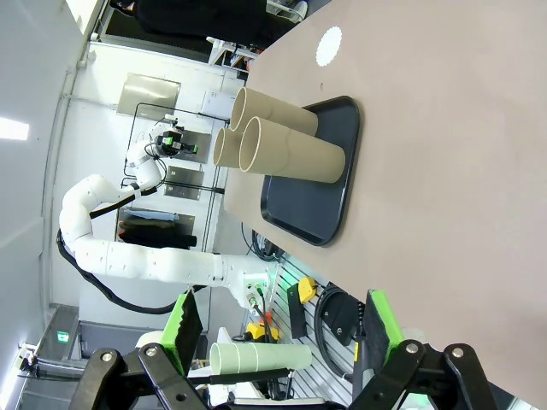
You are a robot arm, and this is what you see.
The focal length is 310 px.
From the camera's point of view, is the surface at x=59, y=65 more than 500 cm away?
No
what depth is the surface at x=33, y=334 at
Give it in centimeters.
297 cm
Not the pixel distance, the real one: how far is the surface at x=33, y=334 from the surface at x=59, y=65? Give it in centimeters.
339 cm
Quick sanity check: the surface at x=495, y=275 more than 10 cm out from the camera?
Yes
Let me know the depth of the surface at x=220, y=250. Give it in centimeters.
426 cm
